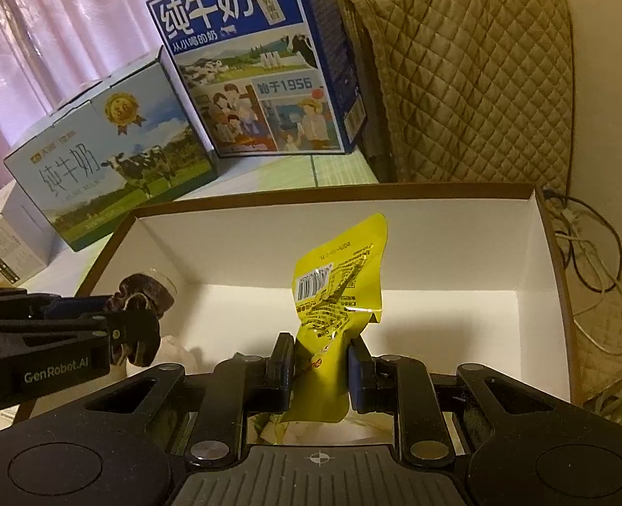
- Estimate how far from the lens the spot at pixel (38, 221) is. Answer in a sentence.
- It's about 0.55 meters away.
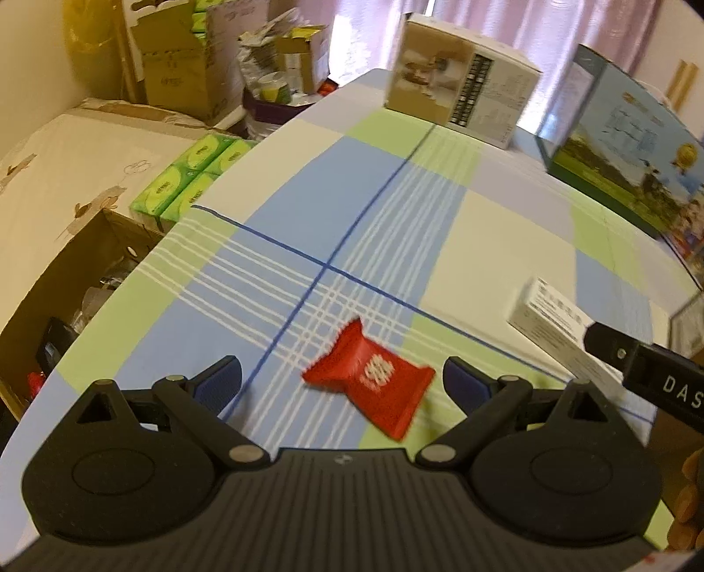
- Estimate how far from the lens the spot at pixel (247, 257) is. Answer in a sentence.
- It's about 0.23 meters away.
